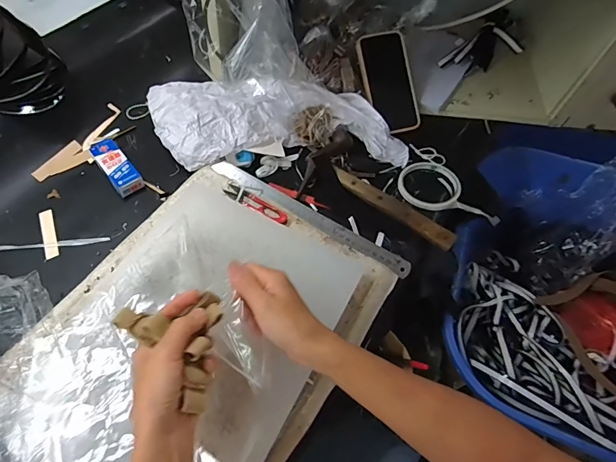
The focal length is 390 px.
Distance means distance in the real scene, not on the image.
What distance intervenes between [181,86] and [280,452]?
55.7 cm

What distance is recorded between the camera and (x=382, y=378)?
0.360m

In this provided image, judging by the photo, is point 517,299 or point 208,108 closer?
point 208,108

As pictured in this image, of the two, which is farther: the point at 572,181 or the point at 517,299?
the point at 572,181

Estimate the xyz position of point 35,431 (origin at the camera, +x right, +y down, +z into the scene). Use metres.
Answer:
(-0.262, 0.193, 0.342)

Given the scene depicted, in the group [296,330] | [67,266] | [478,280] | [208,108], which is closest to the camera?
[296,330]

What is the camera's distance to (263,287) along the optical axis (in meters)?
0.378

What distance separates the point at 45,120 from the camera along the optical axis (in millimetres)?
575

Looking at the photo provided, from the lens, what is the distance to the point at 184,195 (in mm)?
539

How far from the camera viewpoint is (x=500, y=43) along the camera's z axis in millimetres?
778

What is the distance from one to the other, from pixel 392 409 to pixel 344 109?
45.1cm

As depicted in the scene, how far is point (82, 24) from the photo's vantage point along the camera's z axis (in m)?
0.690

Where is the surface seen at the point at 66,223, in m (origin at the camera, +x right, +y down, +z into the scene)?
(-0.352, -0.011, 0.529)

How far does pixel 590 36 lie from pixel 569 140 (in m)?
0.195

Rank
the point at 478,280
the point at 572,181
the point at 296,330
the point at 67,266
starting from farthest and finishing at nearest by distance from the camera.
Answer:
1. the point at 572,181
2. the point at 478,280
3. the point at 67,266
4. the point at 296,330

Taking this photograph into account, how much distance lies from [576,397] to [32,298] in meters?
0.699

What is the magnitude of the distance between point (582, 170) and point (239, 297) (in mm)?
745

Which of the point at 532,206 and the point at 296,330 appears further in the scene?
the point at 532,206

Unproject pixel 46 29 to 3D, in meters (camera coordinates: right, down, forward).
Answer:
(-0.475, -0.367, 0.663)

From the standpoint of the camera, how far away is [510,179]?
84.7 cm

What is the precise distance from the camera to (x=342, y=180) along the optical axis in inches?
23.49

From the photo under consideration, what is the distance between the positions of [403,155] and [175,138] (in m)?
0.353

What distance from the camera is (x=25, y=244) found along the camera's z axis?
0.504m
